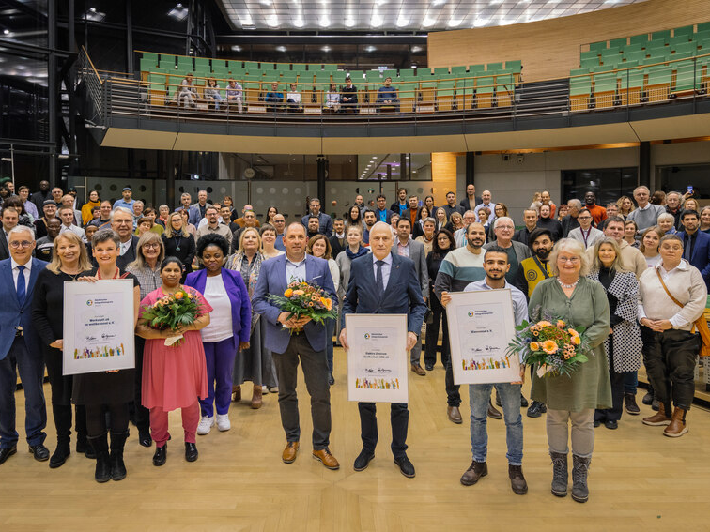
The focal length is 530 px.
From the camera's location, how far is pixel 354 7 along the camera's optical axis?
18660mm

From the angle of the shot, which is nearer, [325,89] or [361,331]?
[361,331]

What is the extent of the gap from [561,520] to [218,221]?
5.55 meters

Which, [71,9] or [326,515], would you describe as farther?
[71,9]

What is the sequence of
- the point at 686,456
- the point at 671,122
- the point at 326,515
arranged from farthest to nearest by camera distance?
the point at 671,122, the point at 686,456, the point at 326,515

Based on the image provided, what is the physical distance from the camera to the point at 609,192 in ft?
48.1

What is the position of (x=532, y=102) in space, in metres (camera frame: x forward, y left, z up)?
(13.53, -4.57, 4.21)

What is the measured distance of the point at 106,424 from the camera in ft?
12.6

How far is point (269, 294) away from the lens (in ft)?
12.8

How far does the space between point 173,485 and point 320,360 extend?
1.31m

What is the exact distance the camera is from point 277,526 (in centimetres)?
313

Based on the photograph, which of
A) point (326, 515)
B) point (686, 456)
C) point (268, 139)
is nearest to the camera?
point (326, 515)

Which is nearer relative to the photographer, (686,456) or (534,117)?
(686,456)

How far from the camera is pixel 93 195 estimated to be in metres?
10.2

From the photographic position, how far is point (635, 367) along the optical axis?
4533 millimetres

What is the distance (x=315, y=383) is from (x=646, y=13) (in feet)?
57.9

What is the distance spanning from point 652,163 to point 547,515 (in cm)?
1349

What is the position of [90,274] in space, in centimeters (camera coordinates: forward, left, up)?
(386, 191, -6)

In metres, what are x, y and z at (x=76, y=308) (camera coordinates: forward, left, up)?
(3.51, 1.83, -0.28)

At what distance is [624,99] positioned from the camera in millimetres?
12448

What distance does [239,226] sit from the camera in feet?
26.5

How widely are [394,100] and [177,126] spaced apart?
5708mm

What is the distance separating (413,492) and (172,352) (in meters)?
1.96
